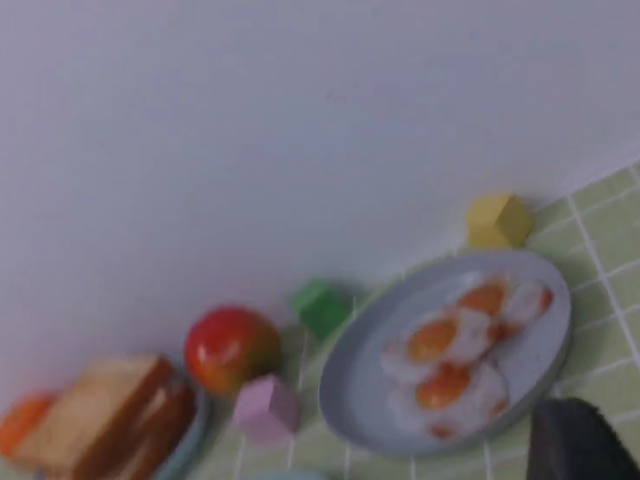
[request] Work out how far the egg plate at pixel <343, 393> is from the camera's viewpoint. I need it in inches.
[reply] About 21.9 inches
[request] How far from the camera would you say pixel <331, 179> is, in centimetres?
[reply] About 61.8 centimetres
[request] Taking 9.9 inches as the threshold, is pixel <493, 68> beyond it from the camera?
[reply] Yes
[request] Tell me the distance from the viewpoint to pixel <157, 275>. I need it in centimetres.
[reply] About 67.8 centimetres
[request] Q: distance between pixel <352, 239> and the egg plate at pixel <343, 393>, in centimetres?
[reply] About 14.3 centimetres
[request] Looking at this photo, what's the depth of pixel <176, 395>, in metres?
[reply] About 0.631 metres
